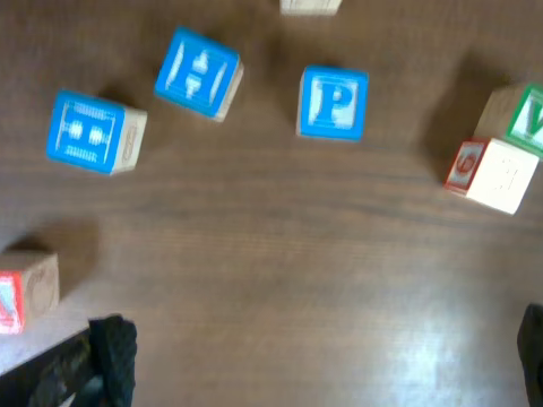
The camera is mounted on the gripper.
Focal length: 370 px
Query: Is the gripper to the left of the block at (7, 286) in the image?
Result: Nope.
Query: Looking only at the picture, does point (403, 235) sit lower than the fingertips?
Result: Nope.
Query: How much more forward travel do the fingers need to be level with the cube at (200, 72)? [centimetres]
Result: 10 centimetres.
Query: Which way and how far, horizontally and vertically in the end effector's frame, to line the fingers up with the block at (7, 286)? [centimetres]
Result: Left 15 centimetres; down 4 centimetres.
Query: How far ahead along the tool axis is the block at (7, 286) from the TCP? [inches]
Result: 3 inches.
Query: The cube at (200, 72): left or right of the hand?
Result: Left.
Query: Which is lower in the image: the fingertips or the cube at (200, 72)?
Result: The fingertips.
